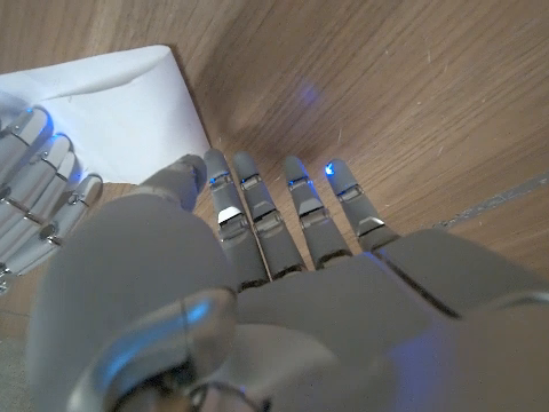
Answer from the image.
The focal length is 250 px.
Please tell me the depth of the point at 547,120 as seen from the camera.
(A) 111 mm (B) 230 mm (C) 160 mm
B

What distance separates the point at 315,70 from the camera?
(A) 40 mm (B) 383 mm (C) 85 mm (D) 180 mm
D

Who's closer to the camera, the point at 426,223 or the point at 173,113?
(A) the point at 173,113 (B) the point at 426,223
A

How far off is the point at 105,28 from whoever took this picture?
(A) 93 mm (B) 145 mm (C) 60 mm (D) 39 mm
B

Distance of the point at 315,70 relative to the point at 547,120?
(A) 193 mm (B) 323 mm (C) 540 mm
A

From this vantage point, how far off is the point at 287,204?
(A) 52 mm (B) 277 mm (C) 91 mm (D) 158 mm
B

